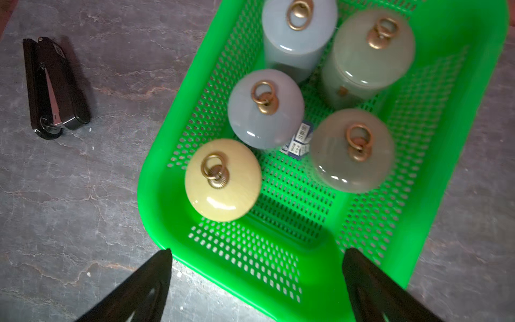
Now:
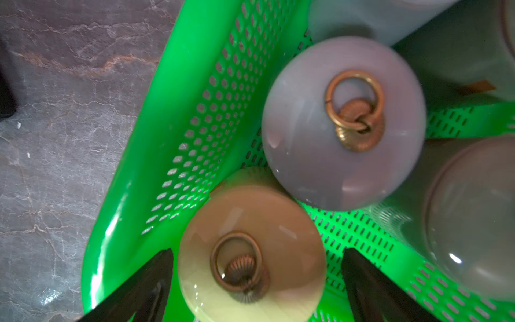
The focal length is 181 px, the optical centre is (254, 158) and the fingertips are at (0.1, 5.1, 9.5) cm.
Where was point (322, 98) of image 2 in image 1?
[250, 93]
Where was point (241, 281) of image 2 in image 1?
[215, 174]
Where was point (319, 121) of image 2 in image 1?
[250, 103]
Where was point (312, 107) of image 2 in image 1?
[246, 97]
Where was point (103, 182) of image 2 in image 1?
[138, 164]
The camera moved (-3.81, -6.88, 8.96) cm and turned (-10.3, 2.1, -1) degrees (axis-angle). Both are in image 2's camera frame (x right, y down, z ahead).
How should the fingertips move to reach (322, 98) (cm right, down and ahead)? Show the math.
Match in image 1: (250, 93)
Lens distortion: small
Without the rotation = (250, 93) rotated by (10.3, -2.1, 1) degrees = (244, 53)
Disparity in x = 244 − 322 = -78 px
Pixels from centre = 244 − 254 = -10 px
Depth = (focal length × move right − pixels from centre × move ahead) ÷ disparity = (181 × (-3.81) − (-10) × 8.96) ÷ (-78) = (-689.61 − (-89.6)) ÷ (-78) = -600.01 ÷ (-78) = 7.7 cm
Right of the camera = (x − centre x) × depth ÷ focal length = (322 − 254) × 7.7 ÷ 181 = 2.9 cm
Down from the camera = (y − centre y) × depth ÷ focal length = (98 − 158) × 7.7 ÷ 181 = -2.6 cm
From the fingertips = (right, down, depth) − fingertips = (2.9, -2.6, 7.7) − (0.1, 5.1, 9.5) = (2.8, -7.7, -1.8) cm
Between the fingers? no
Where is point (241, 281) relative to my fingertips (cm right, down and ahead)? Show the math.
Match in image 1: (215, 174)
Lens distortion: small
Without the rotation = (215, 174) rotated by (10.3, -2.1, 1) degrees = (208, 141)
Disparity in y = 141 − 281 = -140 px
Pixels from centre = 141 − 158 = -17 px
Depth = (focal length × move down − pixels from centre × move ahead) ÷ disparity = (181 × (-6.88) − (-17) × 8.96) ÷ (-140) = (-1245.28 − (-152.32)) ÷ (-140) = -1092.96 ÷ (-140) = 7.8 cm
Right of the camera ≈ -0.5 cm
Down from the camera ≈ 5.0 cm
From the fingertips = (right, down, depth) − fingertips = (-0.5, 5.0, 7.8) − (0.1, 5.1, 9.5) = (-0.6, -0.1, -1.7) cm
Between the fingers? yes
